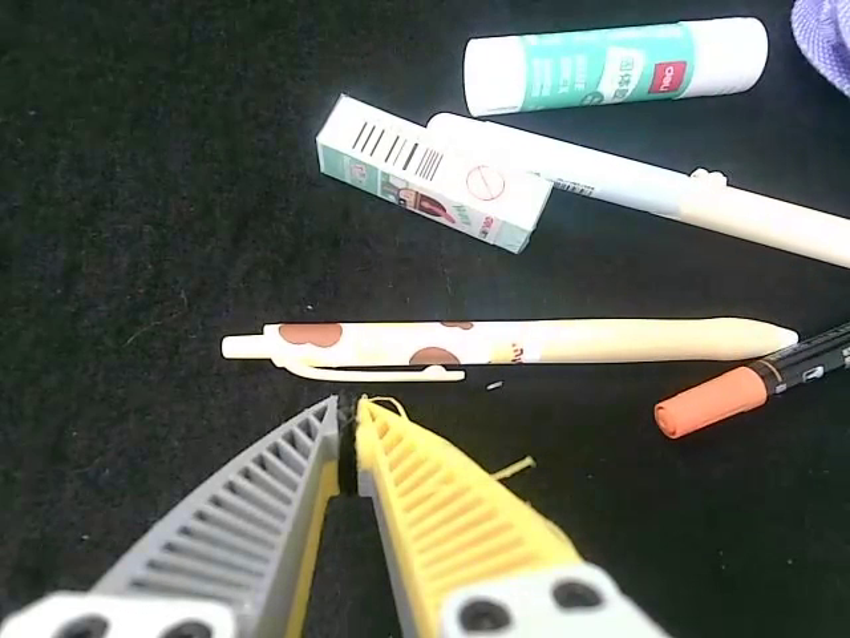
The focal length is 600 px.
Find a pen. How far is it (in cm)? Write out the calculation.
Position in the image: (531, 340)
Endpoints: (222, 354), (794, 346)
Span in pixels = √((794 − 222)² + (354 − 346)²) = 572 px
Physical span ≈ 15.1 cm
Depth = focal length × physical span / span in pixels = 600 × 15.1 / 572 = 15.8 cm
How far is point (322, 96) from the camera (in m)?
0.182
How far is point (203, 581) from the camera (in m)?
0.081
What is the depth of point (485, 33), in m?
0.189
